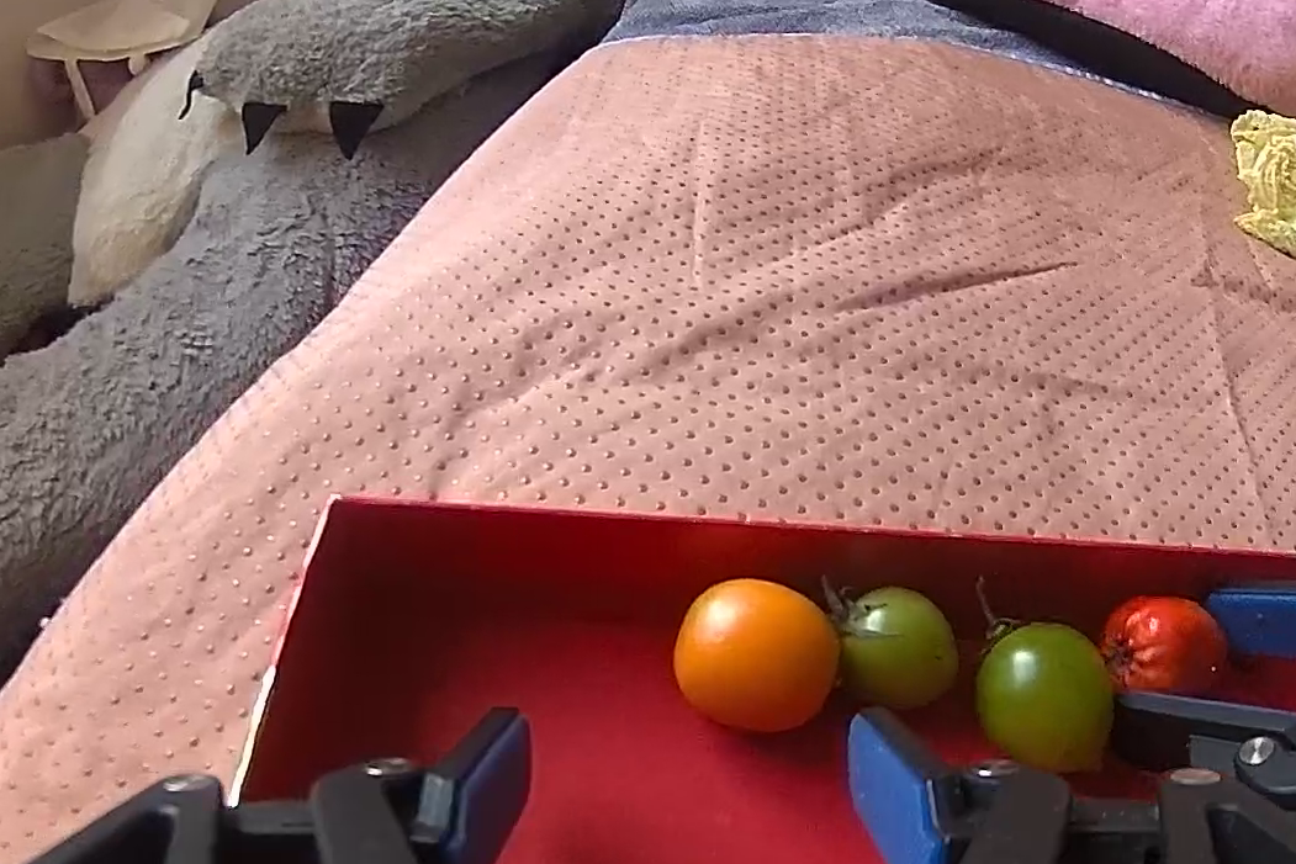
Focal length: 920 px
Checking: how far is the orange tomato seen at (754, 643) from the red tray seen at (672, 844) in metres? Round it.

roughly 0.04 m

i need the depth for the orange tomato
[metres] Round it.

roughly 0.17 m

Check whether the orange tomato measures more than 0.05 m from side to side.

nope

